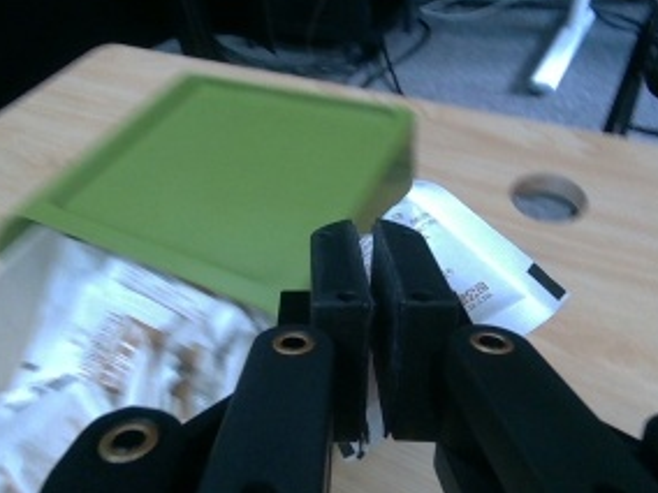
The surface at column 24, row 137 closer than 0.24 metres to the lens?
No.
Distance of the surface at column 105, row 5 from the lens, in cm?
The surface at column 105, row 5 sits about 114.2 centimetres away.
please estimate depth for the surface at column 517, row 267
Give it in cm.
It's 10.4 centimetres away.
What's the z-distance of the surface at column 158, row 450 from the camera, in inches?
The surface at column 158, row 450 sits about 2.2 inches away.
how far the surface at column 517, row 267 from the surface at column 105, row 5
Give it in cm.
About 130.7 centimetres, straight-line.
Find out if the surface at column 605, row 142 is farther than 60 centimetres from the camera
No.
